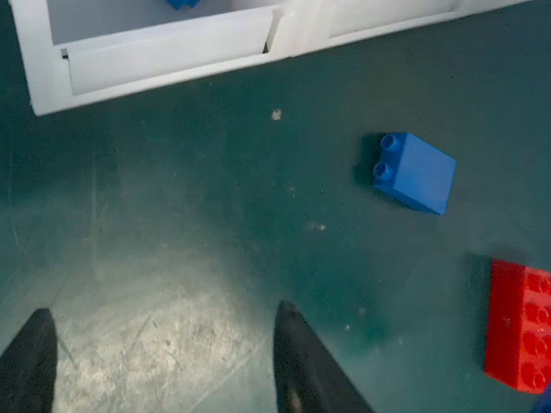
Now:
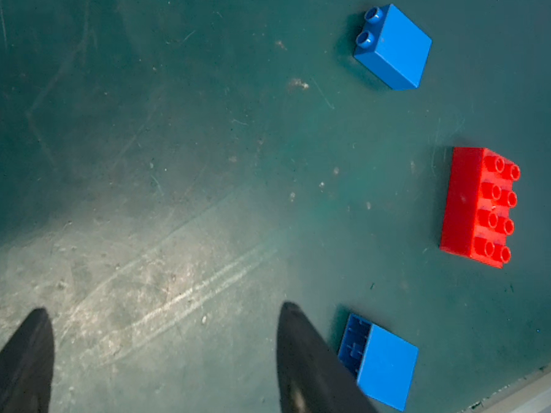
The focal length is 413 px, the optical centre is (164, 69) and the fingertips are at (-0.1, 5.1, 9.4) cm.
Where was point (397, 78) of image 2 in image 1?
[420, 207]
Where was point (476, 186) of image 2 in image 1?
[519, 308]
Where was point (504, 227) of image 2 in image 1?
out of view
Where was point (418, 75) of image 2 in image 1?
[444, 199]
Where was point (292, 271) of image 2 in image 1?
out of view
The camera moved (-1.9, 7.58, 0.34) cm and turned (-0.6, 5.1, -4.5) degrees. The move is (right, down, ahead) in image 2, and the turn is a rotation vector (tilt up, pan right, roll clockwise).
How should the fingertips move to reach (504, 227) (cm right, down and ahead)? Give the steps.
In image 1: out of view, so can't triangulate
Estimated depth ≈ 25.4 cm
Right of the camera ≈ 21.0 cm
Down from the camera ≈ 9.0 cm
Offset = (right, down, depth) - fingertips = (21.0, 9.0, 25.4) - (-0.1, 5.1, 9.4) = (21.1, 3.9, 16.0) cm
Between the fingers? no
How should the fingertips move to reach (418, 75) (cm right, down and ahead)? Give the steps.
In image 1: (444, 199)
Lens distortion: small
Without the rotation = (444, 199) rotated by (0.6, -5.1, 4.5) degrees = (382, 207)
Parallax in y = 207 - 75 = 132 px
Pixels from centre = 207 - 69 = 138 px
Depth = (focal length × move down - pixels from centre × move ahead) / parallax = (413 × 7.58 - 138 × 0.34) / 132 = (3130.54 - 46.92) / 132 = 3083.62 / 132 = 23.4 cm
Right of the camera = (x - centre x) × depth / focal length = (418 - 164) × 23.4 / 413 = 14.4 cm
Down from the camera = (y - centre y) × depth / focal length = (75 - 69) × 23.4 / 413 = 0.3 cm
Offset = (right, down, depth) - fingertips = (14.4, 0.3, 23.4) - (-0.1, 5.1, 9.4) = (14.5, -4.8, 14.0) cm
Between the fingers? no
